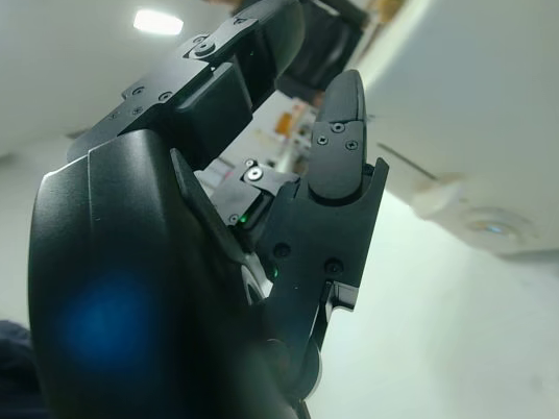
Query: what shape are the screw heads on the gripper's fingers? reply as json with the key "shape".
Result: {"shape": "round"}
Query: Between the spot near (489, 223) and the surface at (34, 151), how far is it? Give it in centimeters. Just the number.
Result: 313
Query: What's the as-the-crow-flies distance from the surface at (14, 112) to the surface at (76, 43)? Give it in centimeters. Just the number.
Result: 69
Query: So how far away from us is the surface at (14, 112) in this picture? Give it in centimeters. Just the number.
Result: 222
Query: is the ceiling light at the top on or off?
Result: switched on
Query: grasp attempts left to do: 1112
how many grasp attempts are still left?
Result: 1112 attempts
Query: Depth comparison between the surface at (76, 43) and the spot near (489, 223): which is farther?
Result: surface at (76, 43)
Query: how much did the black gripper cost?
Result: i can't tell its price from the photo.
